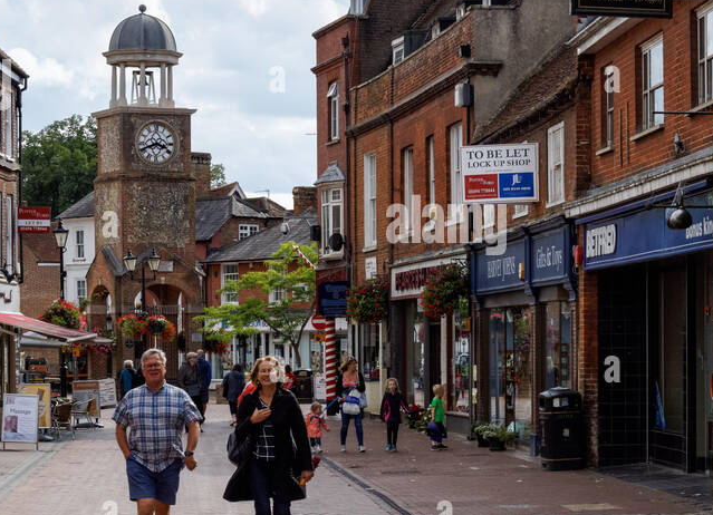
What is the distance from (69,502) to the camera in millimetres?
20231

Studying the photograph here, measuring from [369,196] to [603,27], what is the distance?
63.3 ft

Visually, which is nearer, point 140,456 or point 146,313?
point 140,456

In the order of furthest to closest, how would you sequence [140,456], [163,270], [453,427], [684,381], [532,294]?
[163,270] → [453,427] → [532,294] → [684,381] → [140,456]

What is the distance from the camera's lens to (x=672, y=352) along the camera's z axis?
23244 millimetres

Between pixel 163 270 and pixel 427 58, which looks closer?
pixel 427 58

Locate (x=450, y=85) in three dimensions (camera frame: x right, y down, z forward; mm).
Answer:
(1973, -3626, 34680)

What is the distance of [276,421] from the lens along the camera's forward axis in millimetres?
13501

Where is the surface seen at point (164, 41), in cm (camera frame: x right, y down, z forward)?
(-916, -1033, 7969)

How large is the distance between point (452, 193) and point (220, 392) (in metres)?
36.9

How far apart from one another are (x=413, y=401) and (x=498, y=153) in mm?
13066

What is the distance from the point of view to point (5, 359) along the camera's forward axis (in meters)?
43.7

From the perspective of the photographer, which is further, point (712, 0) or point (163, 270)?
point (163, 270)

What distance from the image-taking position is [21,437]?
3059 centimetres

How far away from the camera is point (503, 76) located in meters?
33.5

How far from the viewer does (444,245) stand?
35112 millimetres

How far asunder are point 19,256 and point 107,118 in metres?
34.5

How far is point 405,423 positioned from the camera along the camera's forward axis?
1569 inches

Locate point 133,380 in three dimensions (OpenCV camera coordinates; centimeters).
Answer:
(-496, 275, 3704)

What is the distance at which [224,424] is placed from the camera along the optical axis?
42949 millimetres

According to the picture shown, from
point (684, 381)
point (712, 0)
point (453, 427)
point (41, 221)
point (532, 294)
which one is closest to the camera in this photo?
point (712, 0)

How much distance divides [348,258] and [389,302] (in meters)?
4.20

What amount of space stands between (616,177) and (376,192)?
711 inches
